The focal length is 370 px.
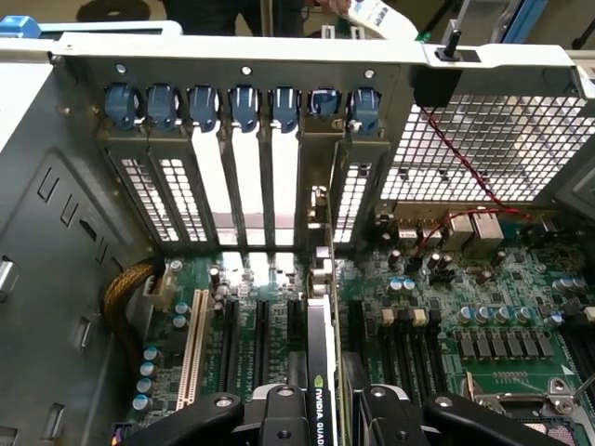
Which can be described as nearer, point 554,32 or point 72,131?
point 72,131

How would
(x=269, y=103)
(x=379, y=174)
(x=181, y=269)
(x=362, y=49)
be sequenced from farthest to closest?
(x=181, y=269), (x=379, y=174), (x=269, y=103), (x=362, y=49)

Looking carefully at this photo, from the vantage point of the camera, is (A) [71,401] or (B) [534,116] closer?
(A) [71,401]

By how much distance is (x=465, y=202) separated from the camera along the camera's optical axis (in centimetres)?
25.9

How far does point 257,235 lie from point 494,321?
0.174m

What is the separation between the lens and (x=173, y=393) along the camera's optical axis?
21.5cm

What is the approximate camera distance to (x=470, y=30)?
0.305 metres

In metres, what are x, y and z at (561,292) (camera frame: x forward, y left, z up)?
(0.262, -0.191, -0.047)

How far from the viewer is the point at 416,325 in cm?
23.1

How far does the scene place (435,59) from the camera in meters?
0.158

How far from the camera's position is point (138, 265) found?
18.9 centimetres

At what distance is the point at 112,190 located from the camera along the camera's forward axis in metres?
0.204

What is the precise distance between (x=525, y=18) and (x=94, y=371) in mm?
424

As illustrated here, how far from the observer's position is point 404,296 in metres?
0.257

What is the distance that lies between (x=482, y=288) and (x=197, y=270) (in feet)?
0.676

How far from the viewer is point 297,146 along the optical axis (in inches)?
7.54

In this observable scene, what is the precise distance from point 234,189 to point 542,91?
0.549 feet

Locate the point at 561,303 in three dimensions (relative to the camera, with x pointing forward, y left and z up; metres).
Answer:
(0.257, -0.188, -0.054)

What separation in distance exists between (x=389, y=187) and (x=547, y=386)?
0.159m

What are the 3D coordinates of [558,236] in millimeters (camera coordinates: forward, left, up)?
(279, -202, -7)

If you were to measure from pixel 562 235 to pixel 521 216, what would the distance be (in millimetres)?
43

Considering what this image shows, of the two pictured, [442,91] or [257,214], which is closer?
[442,91]

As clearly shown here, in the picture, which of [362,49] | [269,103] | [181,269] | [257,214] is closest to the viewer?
[362,49]
